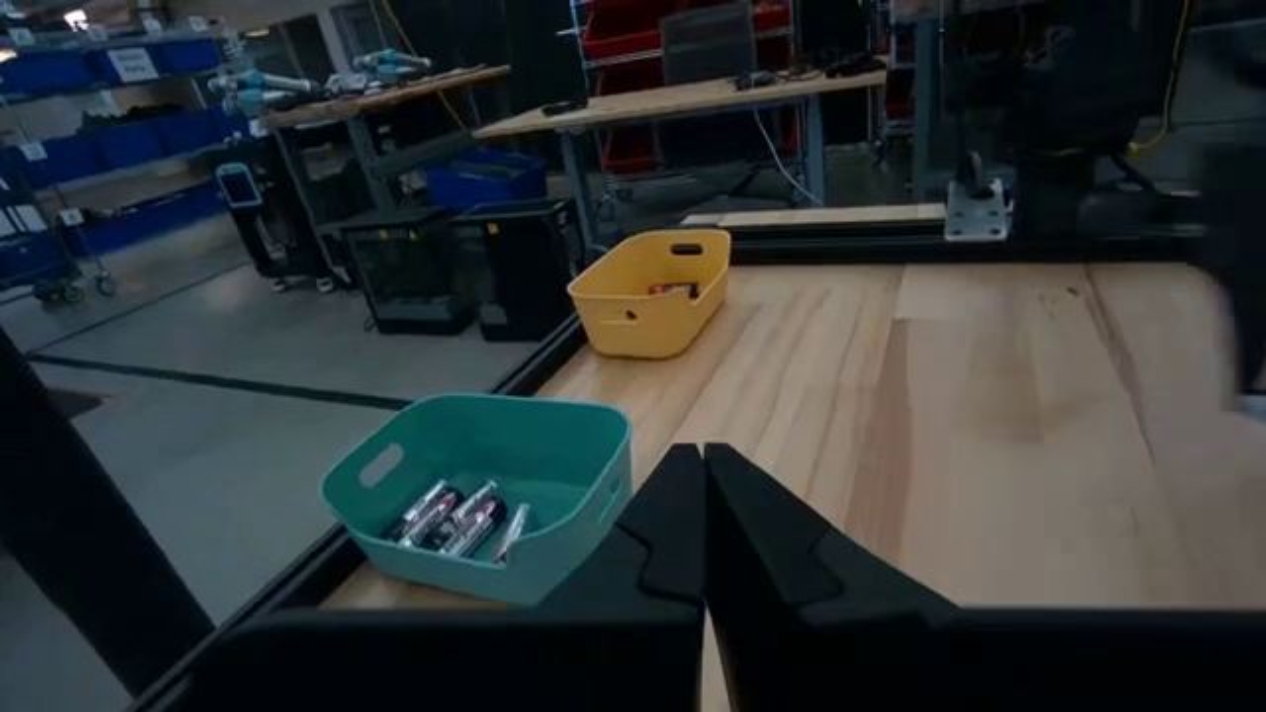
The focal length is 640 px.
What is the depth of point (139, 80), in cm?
455.7
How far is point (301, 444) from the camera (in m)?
2.21
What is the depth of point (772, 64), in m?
3.33
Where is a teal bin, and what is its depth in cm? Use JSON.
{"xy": [546, 445], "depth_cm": 37.5}
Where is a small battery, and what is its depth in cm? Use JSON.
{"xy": [489, 515], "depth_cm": 35.9}
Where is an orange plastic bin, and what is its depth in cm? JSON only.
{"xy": [643, 325], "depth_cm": 49.9}
